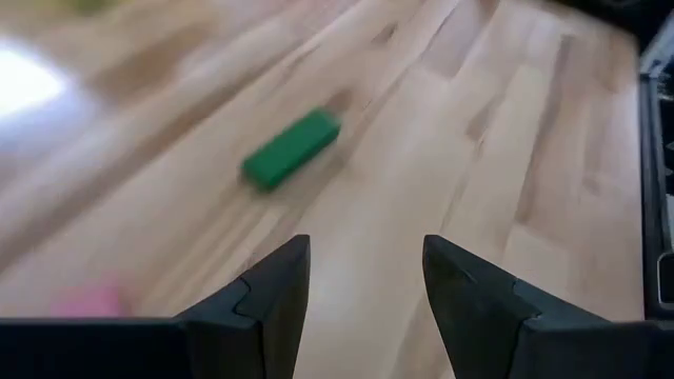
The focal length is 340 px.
Looking through the wrist camera, the vertical separation between the gripper's forward line and the lone green block is 0.5 centimeters up.
The gripper's remaining advance to be level with the lone green block is 12.3 centimeters.
The left-right offset of the lone green block with respect to the end effector is 4.1 centimeters left.
